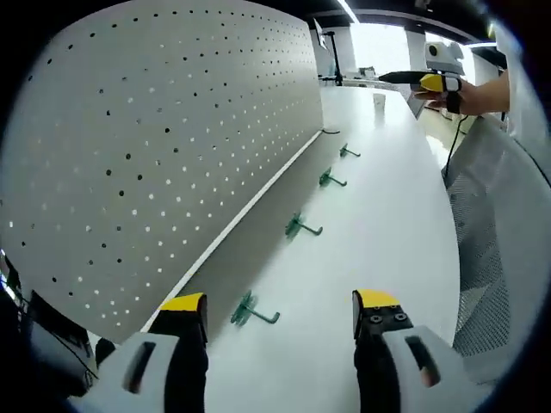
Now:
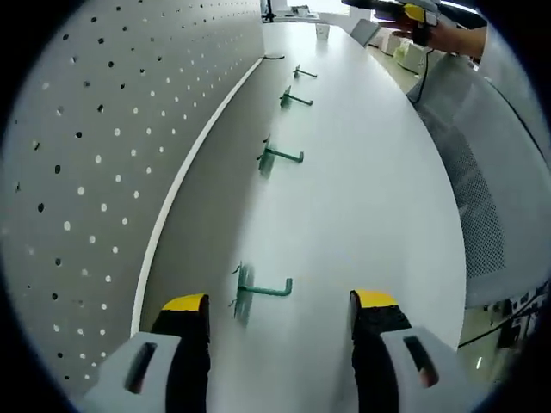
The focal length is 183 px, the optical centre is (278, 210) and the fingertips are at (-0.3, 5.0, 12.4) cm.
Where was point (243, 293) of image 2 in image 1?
[244, 311]
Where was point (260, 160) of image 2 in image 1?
[288, 228]
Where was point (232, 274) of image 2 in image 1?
[240, 297]
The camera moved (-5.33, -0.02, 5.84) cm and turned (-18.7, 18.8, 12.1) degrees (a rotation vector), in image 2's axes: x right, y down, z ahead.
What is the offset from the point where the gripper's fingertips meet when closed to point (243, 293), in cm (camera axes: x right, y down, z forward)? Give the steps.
Match in image 1: (244, 311)
Lens distortion: large, but it mostly cancels out here
Without the rotation = (244, 311) rotated by (18.7, -18.8, -12.1) degrees = (201, 260)
Shift in x = 201 - 243 = -42 px
Pixels from centre = 201 - 278 = -77 px
Depth = (focal length * move right - pixels from centre * move ahead) / shift = (183 * (-5.33) - (-77) * 5.84) / (-42) = (-975.39 - (-449.68)) / (-42) = -525.71 / (-42) = 12.5 cm
Right of the camera ~ -2.6 cm
Down from the camera ~ 6.3 cm
Offset = (right, down, depth) - fingertips = (-2.6, 6.3, 12.5) - (-0.3, 5.0, 12.4) = (-2.3, 1.3, 0.1) cm
Between the fingers? maybe
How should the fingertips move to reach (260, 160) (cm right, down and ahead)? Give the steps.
Match in image 1: (288, 228)
Lens distortion: small
Without the rotation = (288, 228) rotated by (18.7, -18.8, -12.1) degrees = (223, 171)
Shift in x = 223 - 260 = -37 px
Pixels from centre = 223 - 278 = -55 px
Depth = (focal length * move right - pixels from centre * move ahead) / shift = (183 * (-5.33) - (-55) * 5.84) / (-37) = (-975.39 - (-321.2)) / (-37) = -654.19 / (-37) = 17.7 cm
Right of the camera ~ -1.8 cm
Down from the camera ~ -5.0 cm
Offset = (right, down, depth) - fingertips = (-1.8, -5.0, 17.7) - (-0.3, 5.0, 12.4) = (-1.5, -10.0, 5.3) cm
Between the fingers? no
